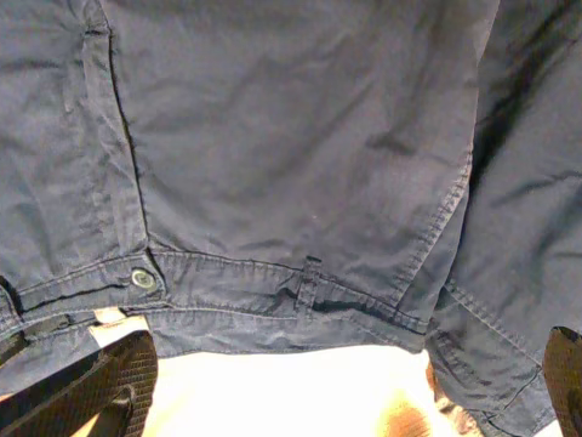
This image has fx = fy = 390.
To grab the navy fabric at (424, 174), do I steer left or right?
Right.

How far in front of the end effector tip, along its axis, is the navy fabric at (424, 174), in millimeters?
About 178 millimeters.

